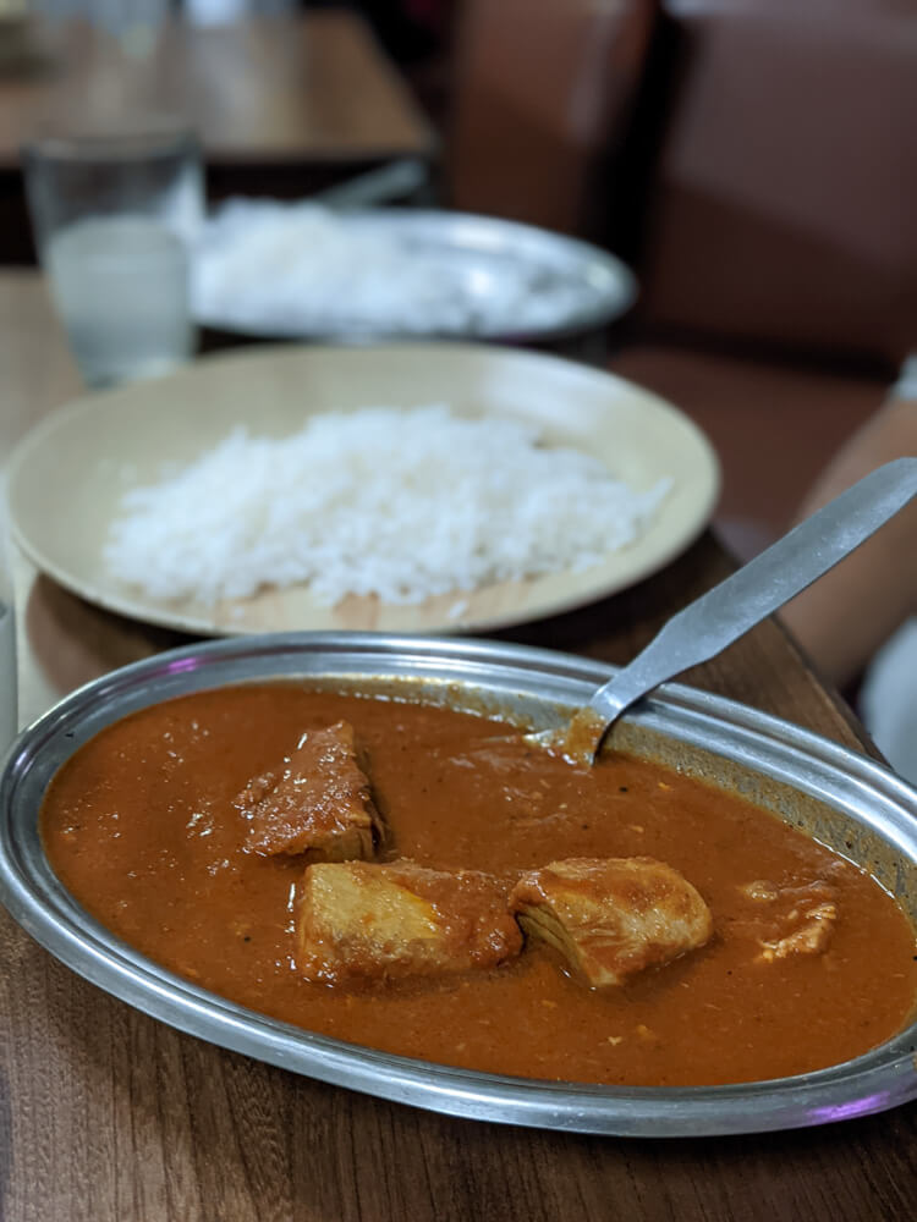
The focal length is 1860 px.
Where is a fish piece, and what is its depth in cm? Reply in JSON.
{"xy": [399, 921], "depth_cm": 50.0}
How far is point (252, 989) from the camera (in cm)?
49.6
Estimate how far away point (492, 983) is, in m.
0.499
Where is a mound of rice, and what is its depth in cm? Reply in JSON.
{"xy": [374, 512], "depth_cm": 70.2}
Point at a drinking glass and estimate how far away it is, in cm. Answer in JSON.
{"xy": [119, 242], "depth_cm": 82.3}
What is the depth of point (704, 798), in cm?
54.5
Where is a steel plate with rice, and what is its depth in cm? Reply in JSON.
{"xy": [399, 276], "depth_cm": 93.7}
